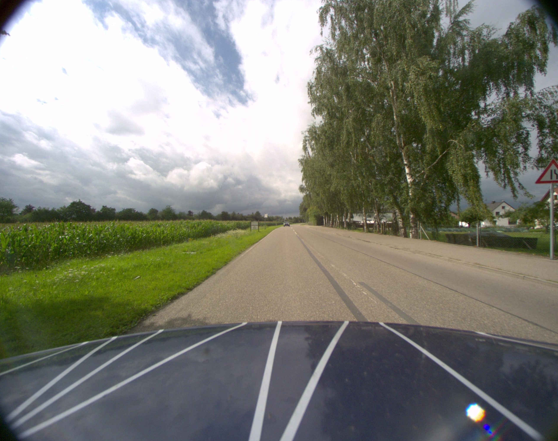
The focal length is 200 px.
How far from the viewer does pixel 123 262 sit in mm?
7244

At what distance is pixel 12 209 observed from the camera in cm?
7435

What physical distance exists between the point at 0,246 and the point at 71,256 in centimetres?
190

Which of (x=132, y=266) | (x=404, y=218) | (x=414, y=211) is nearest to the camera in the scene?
(x=132, y=266)

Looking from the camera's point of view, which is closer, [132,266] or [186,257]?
[132,266]

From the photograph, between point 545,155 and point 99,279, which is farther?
point 545,155

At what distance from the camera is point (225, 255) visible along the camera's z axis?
9220mm

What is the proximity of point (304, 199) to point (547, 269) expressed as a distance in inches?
1365

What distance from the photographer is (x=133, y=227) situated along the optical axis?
1247cm

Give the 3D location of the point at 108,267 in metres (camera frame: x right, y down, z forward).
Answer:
(-5.29, 1.46, 6.16)

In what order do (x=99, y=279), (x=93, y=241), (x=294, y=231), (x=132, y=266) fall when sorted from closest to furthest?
1. (x=99, y=279)
2. (x=132, y=266)
3. (x=93, y=241)
4. (x=294, y=231)

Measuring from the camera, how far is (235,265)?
298 inches

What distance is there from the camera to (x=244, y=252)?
1043 centimetres

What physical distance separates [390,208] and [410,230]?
2.32 meters

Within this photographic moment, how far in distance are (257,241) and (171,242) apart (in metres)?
6.49

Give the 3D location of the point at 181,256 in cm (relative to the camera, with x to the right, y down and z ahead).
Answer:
(-434, 161, 878)

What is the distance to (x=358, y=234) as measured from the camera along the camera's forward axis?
19527mm

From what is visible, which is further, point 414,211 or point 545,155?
point 414,211

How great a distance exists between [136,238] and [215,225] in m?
12.0

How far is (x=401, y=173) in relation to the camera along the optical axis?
13511 mm

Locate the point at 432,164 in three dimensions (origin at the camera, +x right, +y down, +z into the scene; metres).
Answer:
(8.04, -2.93, 10.33)

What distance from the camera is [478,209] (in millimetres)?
8192

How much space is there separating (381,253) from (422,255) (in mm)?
1630
